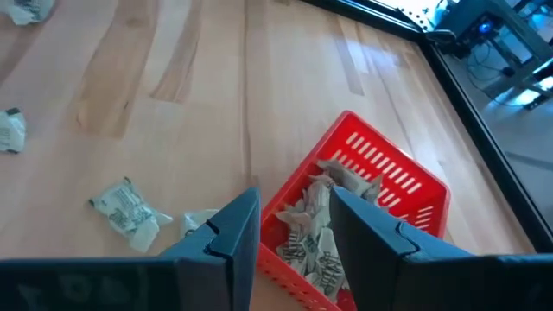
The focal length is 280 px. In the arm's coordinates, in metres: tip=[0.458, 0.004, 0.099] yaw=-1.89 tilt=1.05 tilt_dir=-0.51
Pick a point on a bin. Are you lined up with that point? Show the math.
Bin: at (393, 187)
Going straight down, the gripper lands at: (264, 247)
Gap right in the image ≈ 0.129 m
Gap up in the image ≈ 0.081 m
Image right, in the arm's axes = (cos(yaw), sin(yaw)) = (cos(-1.89), sin(-1.89)) = (-0.314, -0.949)
Image up, in the arm's axes = (-sin(yaw), cos(yaw)) = (0.949, -0.314)
Move = gap right · image right + gap up · image up = 0.129 · (-0.314, -0.949) + 0.081 · (0.949, -0.314) = (0.036, -0.148) m
New position = tip + move = (0.458, 0.004) + (0.036, -0.148) = (0.494, -0.144) m
Distance to move = √(0.036² + (-0.148)²) = 0.152 m
Lined up (within 0.02 m)? 0.152 ≥ 0.02, so no
